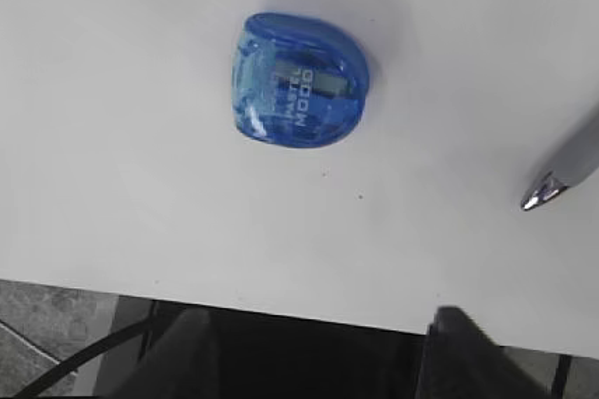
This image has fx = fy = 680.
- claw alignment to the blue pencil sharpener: left 0 cm, then up 2 cm
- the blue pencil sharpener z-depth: 20 cm
